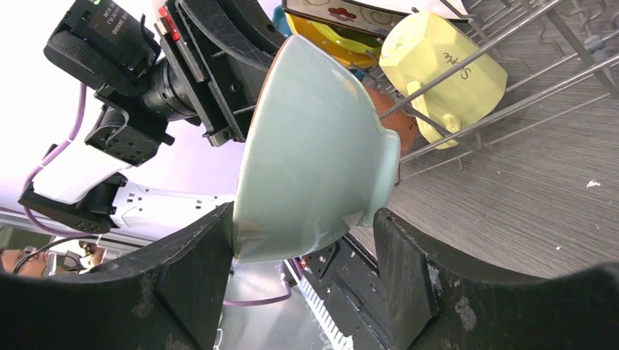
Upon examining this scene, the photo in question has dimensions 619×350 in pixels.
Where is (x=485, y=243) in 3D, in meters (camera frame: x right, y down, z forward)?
(0.181, 0.071, 0.328)

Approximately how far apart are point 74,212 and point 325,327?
0.400 m

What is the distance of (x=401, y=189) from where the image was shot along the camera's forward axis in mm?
449

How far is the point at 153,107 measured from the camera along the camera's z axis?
28.2 centimetres

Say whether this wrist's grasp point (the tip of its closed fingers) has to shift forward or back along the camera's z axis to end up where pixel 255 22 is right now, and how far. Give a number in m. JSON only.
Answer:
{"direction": "forward", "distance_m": 0.057}

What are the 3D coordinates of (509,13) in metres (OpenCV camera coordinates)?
(0.244, -0.201, 0.386)

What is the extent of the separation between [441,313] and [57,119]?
78.4cm

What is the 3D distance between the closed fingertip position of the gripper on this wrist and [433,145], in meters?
0.199

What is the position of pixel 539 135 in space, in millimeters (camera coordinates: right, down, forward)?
(231, -41, 316)

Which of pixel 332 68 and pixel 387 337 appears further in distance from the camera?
pixel 387 337

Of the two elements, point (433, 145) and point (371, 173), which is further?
point (433, 145)

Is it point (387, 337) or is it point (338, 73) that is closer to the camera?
point (338, 73)

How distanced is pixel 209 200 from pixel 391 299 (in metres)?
0.431

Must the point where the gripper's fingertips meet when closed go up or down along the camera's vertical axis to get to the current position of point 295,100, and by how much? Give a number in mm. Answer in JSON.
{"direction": "up", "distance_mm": 45}

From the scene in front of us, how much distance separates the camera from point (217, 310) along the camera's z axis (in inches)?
4.73

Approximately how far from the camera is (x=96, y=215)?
46.5cm

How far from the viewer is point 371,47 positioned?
1.470ft

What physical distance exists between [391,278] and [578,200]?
0.256 m

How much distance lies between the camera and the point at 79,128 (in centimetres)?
36.1

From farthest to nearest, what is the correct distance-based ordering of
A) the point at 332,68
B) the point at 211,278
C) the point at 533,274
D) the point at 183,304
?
the point at 533,274 → the point at 332,68 → the point at 211,278 → the point at 183,304

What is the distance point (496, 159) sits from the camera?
1.136ft

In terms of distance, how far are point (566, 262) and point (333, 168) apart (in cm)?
26.2

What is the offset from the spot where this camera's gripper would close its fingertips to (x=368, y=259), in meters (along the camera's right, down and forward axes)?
(0.087, 0.105, 0.309)

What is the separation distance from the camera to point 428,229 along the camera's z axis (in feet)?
1.284

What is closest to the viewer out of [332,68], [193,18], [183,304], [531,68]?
[183,304]

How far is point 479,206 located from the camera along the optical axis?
1.131ft

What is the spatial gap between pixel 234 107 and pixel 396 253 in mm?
153
